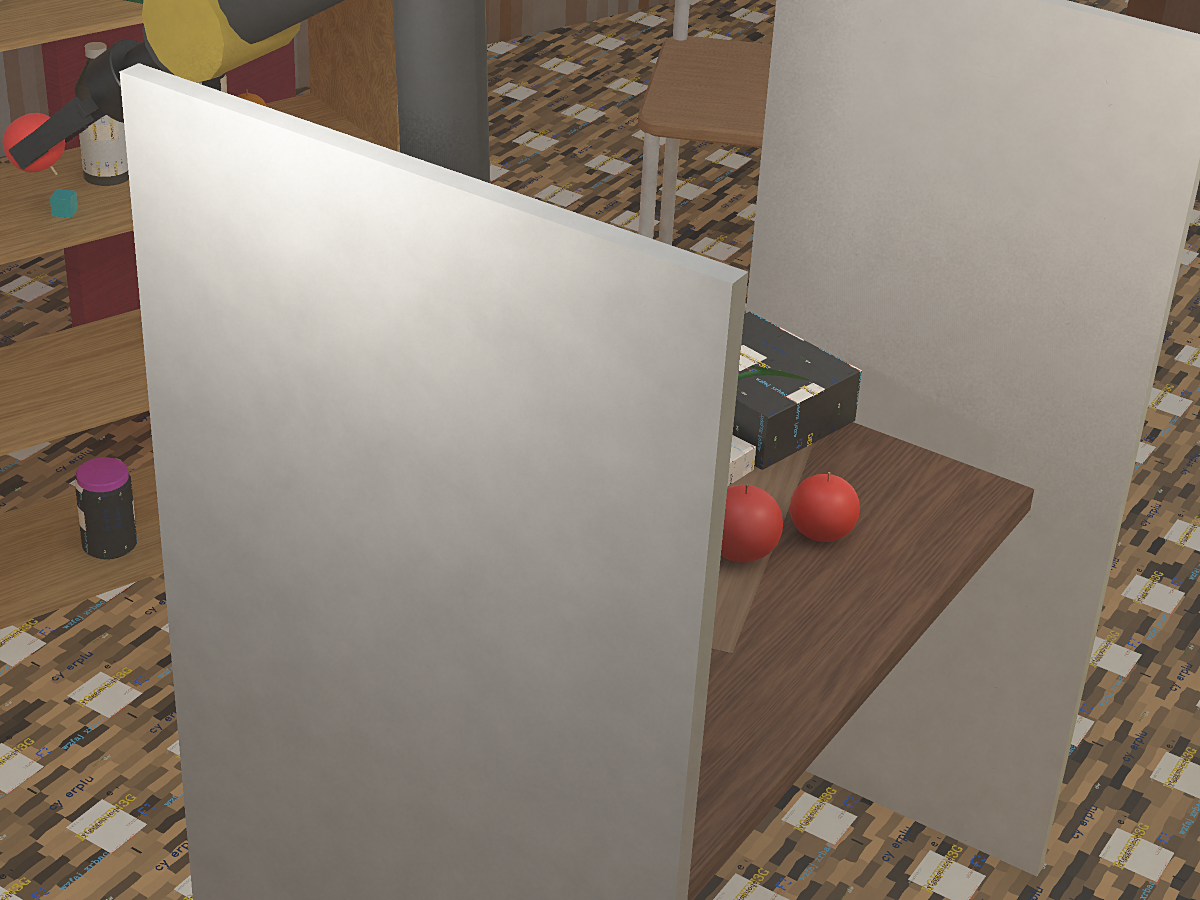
How much farther away does pixel x=1, y=370 sit than pixel x=81, y=116?
A. 1.2 m
B. 0.6 m
=> A
is pixel x=913, y=513 nearer to camera compared to pixel x=764, y=303
A. No
B. Yes
=> B
What's the range from the camera to pixel x=748, y=422?
A. 2.1 m
B. 1.0 m
C. 4.2 m
=> A
Distance, pixel x=764, y=303 to pixel x=913, y=513?
A. 1.1 m
B. 0.6 m
=> B
what is distance of pixel x=799, y=526 to the camera
A. 2.0 m
B. 1.0 m
C. 4.1 m
=> A
How far away does pixel x=729, y=480 sit from the point where this was shot?
A. 9.2 m
B. 4.4 m
C. 19.3 m
D. 2.1 m
=> D
